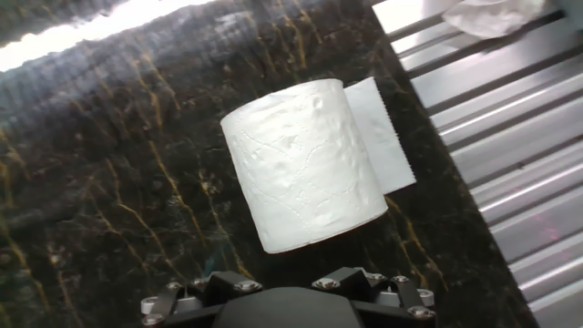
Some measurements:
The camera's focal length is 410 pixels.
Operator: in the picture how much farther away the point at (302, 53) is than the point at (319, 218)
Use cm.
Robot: Along the optical axis, the point at (302, 53) is offset behind the point at (319, 218) by 10.6 cm.
